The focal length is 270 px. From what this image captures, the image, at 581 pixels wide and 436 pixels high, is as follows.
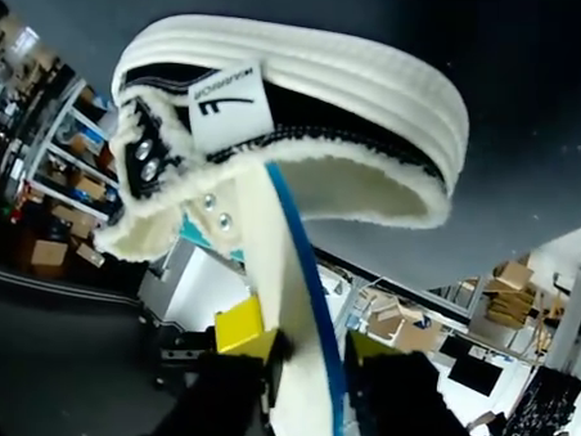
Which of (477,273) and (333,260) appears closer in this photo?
(477,273)

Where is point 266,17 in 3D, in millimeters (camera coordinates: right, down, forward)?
(-13, -93, 100)

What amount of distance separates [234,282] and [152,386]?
220.3 cm

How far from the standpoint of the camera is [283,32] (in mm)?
100

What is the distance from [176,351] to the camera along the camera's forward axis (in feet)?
0.596

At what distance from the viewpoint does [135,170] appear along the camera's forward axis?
0.114 m

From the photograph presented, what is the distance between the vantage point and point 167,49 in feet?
0.382

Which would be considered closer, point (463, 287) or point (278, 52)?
point (278, 52)

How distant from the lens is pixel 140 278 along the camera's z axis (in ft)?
13.699

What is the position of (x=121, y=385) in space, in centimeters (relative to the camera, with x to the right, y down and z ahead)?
(-247.9, 233.2, 273.8)

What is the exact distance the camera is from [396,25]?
0.074 m

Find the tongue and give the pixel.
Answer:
(266, 246)

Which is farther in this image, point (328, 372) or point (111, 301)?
point (111, 301)

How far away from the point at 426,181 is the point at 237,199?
4.59 inches

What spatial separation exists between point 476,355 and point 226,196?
338.4 cm

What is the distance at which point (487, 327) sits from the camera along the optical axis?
7.590 ft

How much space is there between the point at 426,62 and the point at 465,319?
55.59 inches

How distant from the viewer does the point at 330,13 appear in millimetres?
84
